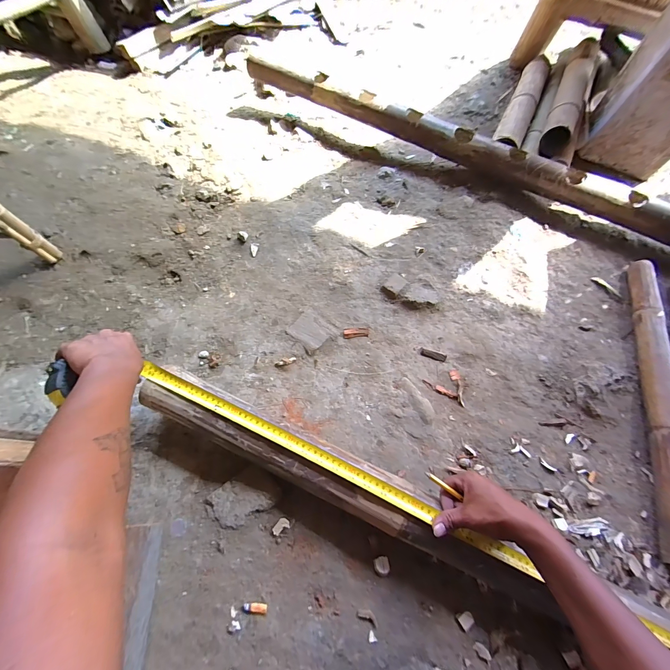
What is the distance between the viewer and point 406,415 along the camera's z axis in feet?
1.797

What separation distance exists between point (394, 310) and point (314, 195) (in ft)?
1.330

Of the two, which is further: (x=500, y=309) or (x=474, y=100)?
(x=474, y=100)

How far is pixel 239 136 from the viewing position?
0.956 meters

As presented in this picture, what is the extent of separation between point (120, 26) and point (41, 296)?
120.1 cm

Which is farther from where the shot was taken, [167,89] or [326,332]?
[167,89]

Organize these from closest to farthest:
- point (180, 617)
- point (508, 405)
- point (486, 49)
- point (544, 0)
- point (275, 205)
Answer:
point (180, 617) < point (508, 405) < point (275, 205) < point (544, 0) < point (486, 49)

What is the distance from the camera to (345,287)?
68.2 cm

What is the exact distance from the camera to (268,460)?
44.5 centimetres

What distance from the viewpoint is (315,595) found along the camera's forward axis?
44.0 centimetres

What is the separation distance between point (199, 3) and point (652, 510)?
6.390 ft

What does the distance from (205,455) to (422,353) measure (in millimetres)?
456

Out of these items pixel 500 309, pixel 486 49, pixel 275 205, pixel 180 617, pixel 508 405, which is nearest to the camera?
pixel 180 617

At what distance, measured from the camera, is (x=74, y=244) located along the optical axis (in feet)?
2.277

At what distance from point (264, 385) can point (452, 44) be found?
1.695 meters

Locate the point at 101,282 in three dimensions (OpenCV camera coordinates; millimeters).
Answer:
(-526, -117, 666)

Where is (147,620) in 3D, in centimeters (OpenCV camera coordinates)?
(-26.2, 39.8, 41.4)

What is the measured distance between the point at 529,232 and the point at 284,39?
4.195 ft

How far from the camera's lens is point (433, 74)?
1158mm

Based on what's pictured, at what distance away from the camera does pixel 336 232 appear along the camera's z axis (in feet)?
2.462

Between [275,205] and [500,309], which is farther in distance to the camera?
[275,205]

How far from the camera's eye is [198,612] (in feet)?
1.413

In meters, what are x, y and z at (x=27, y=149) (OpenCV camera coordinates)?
(-0.838, -0.505, 0.808)
